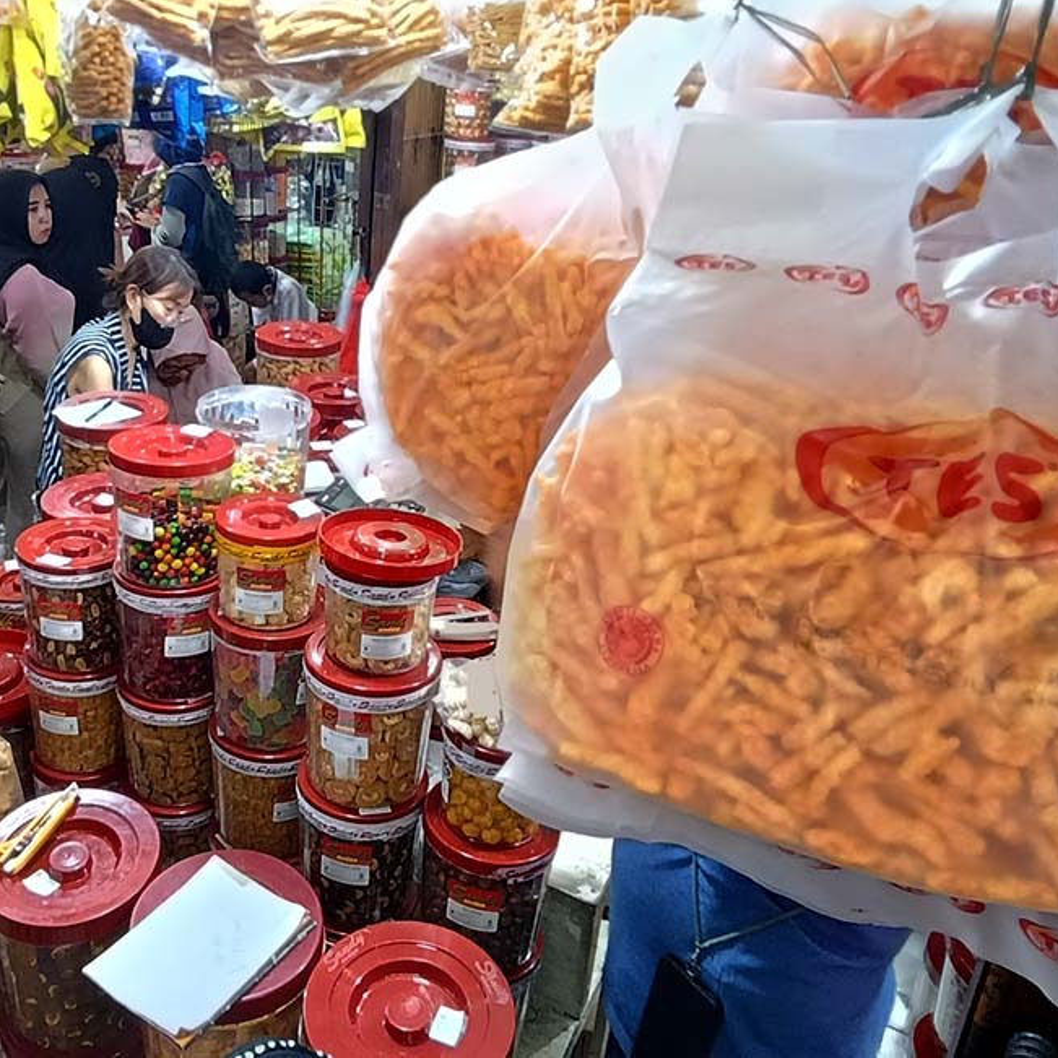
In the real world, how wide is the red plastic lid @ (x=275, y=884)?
0.5ft
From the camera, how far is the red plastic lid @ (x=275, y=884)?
4.1ft
